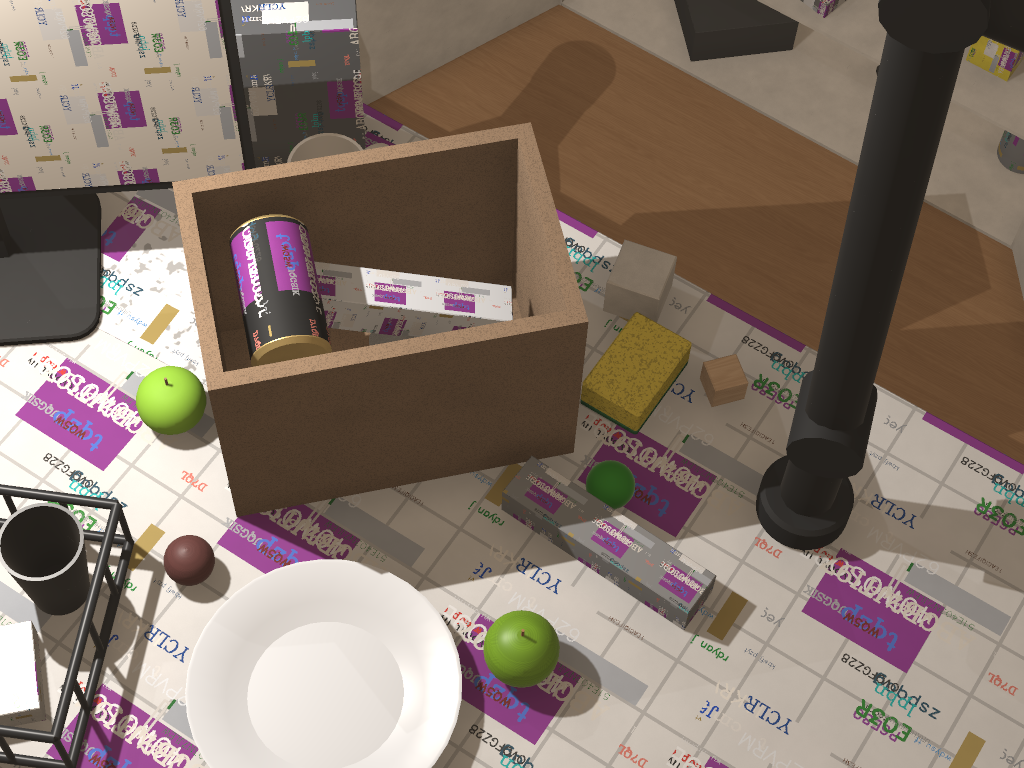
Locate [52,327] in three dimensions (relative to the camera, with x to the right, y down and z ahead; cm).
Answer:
(-41.6, -5.1, 173.0)

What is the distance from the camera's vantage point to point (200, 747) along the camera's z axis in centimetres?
152.2

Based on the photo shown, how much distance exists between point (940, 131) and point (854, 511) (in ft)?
1.809

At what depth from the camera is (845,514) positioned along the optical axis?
5.347ft

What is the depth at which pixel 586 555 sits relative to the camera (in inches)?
63.77

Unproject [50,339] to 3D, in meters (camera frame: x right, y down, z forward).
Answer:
(-0.417, -0.040, 1.727)

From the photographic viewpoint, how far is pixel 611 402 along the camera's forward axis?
168.0 centimetres

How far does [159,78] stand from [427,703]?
0.553 m

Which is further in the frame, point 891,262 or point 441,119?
point 441,119

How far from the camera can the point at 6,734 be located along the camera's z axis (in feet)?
4.823

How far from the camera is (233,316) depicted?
1722 millimetres

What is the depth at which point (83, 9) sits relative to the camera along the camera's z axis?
1.473 metres

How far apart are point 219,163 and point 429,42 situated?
4.519 feet

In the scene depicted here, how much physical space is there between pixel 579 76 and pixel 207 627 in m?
1.675

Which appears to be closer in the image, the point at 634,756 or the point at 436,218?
the point at 634,756

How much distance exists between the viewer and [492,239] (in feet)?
5.609
